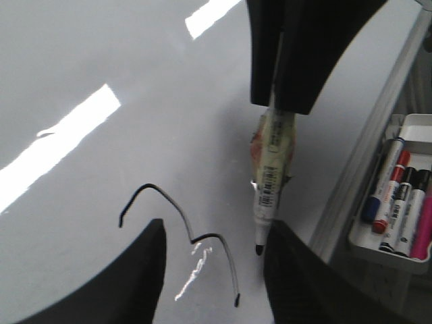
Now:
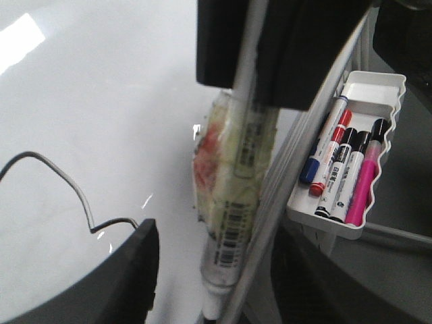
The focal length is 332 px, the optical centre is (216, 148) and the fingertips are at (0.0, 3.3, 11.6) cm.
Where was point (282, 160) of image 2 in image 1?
[339, 194]
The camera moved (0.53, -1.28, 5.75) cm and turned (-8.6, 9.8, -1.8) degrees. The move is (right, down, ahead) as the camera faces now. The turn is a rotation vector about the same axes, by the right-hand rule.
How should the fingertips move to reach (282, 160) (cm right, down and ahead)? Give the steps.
In image 1: (339, 194)
Lens distortion: small, but there's too little parallax to triangulate reliably
Estimated depth ≈ 24.1 cm
Right of the camera = (x - centre x) · depth / focal length = (282 - 216) · 24.1 / 332 = 4.8 cm
Down from the camera = (y - centre y) · depth / focal length = (160 - 148) · 24.1 / 332 = 0.9 cm
Offset = (right, down, depth) - fingertips = (4.8, 0.9, 24.1) - (0.0, 3.3, 11.6) = (4.8, -2.4, 12.5) cm
Between the fingers? no
